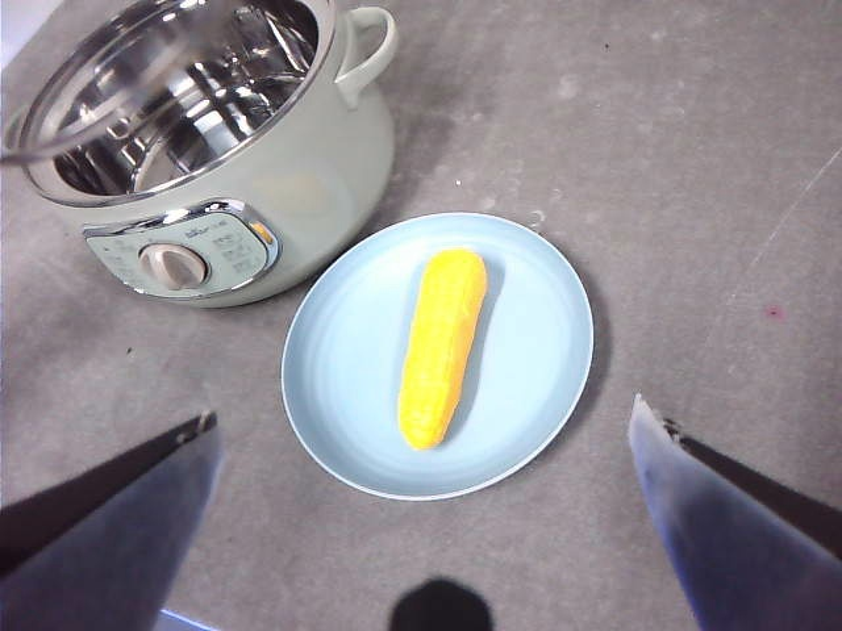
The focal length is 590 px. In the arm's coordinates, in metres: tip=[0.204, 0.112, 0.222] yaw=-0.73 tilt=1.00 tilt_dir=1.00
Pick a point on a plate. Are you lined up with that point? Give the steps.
Plate: at (533, 283)
Spot straight below the gripper: (526, 597)
Gap right in the image ≈ 0.022 m
Gap up in the image ≈ 0.184 m
Image right, in the arm's axes = (cos(yaw), sin(yaw)) = (cos(-0.73), sin(-0.73)) = (0.745, -0.667)
Image up, in the arm's axes = (-sin(yaw), cos(yaw)) = (0.667, 0.745)
Move = gap right × image right + gap up × image up = 0.022 × (0.745, -0.667) + 0.184 × (0.667, 0.745) = (0.139, 0.122) m
Target = tip + move = (0.204, 0.112) + (0.139, 0.122) = (0.343, 0.234) m
Distance to move = √(0.139² + 0.122²) = 0.185 m
Lined up (within 0.02 m)? 0.185 ≥ 0.02, so no
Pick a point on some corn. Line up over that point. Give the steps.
Corn: at (444, 347)
Spot straight below the gripper: (526, 597)
Gap right in the image ≈ -0.033 m
Gap up in the image ≈ 0.126 m
Image right, in the arm's axes = (cos(yaw), sin(yaw)) = (cos(-0.73), sin(-0.73)) = (0.745, -0.667)
Image up, in the arm's axes = (-sin(yaw), cos(yaw)) = (0.667, 0.745)
Move = gap right × image right + gap up × image up = -0.033 × (0.745, -0.667) + 0.126 × (0.667, 0.745) = (0.059, 0.116) m
Target = tip + move = (0.204, 0.112) + (0.059, 0.116) = (0.263, 0.228) m
Distance to move = √(0.059² + 0.116²) = 0.130 m
Lined up already (within 0.02 m)? 0.130 ≥ 0.02, so no
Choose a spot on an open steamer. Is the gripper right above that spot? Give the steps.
Open steamer: at (308, 170)
Spot straight below the gripper: (526, 597)
Gap right in the image ≈ -0.106 m
Gap up in the image ≈ 0.231 m
Image right, in the arm's axes = (cos(yaw), sin(yaw)) = (cos(-0.73), sin(-0.73)) = (0.745, -0.667)
Image up, in the arm's axes = (-sin(yaw), cos(yaw)) = (0.667, 0.745)
Move = gap right × image right + gap up × image up = -0.106 × (0.745, -0.667) + 0.231 × (0.667, 0.745) = (0.075, 0.243) m
Target = tip + move = (0.204, 0.112) + (0.075, 0.243) = (0.279, 0.355) m
Distance to move = √(0.075² + 0.243²) = 0.254 m
Lined up (within 0.02 m)? 0.254 ≥ 0.02, so no
